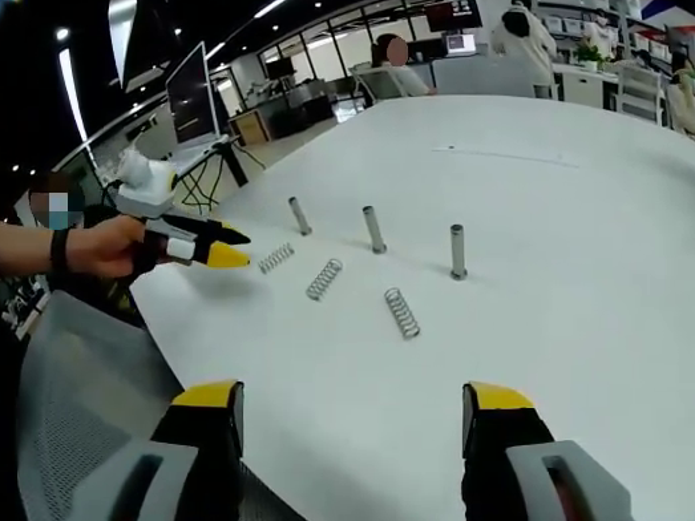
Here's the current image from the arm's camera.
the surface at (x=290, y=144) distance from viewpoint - 403.9 cm.
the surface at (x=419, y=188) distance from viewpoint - 41.7 cm.
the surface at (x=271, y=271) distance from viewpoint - 36.2 cm.
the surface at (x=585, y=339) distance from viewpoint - 16.5 cm.
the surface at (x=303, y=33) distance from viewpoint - 445.6 cm.
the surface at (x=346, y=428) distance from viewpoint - 18.4 cm.
